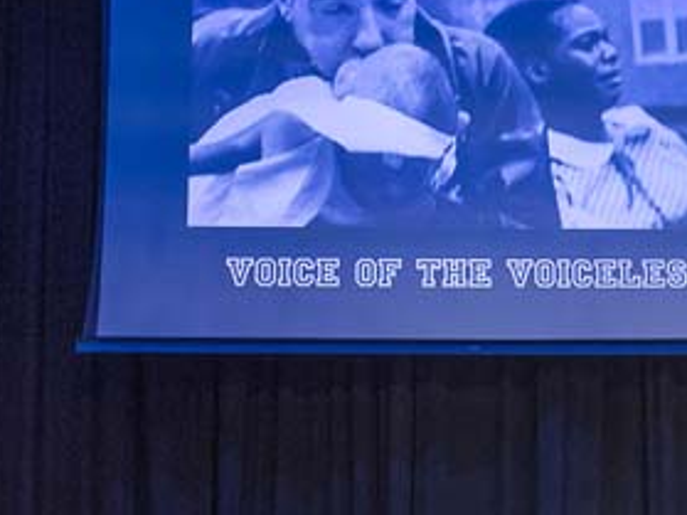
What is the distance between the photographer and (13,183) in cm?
858

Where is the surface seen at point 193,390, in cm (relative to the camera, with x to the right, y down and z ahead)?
(-72, 64, 838)

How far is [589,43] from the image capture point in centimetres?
811

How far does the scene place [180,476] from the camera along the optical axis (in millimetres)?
8290

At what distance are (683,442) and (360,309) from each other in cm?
180

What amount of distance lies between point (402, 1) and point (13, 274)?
2291 mm

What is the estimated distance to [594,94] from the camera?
26.3 ft

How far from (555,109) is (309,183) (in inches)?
47.2

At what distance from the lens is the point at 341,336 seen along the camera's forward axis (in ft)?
25.4

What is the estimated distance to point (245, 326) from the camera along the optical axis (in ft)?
25.5

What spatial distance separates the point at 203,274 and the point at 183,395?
0.81 metres

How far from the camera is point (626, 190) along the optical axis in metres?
7.90

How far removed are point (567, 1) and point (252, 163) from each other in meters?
1.68

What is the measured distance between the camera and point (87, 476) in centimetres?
831

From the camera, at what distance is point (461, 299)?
779cm

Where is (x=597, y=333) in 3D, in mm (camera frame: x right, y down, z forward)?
(1138, 342, 7675)

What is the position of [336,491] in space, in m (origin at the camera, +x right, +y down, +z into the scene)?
(-0.04, 1.12, 8.28)

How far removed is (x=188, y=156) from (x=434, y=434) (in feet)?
5.83
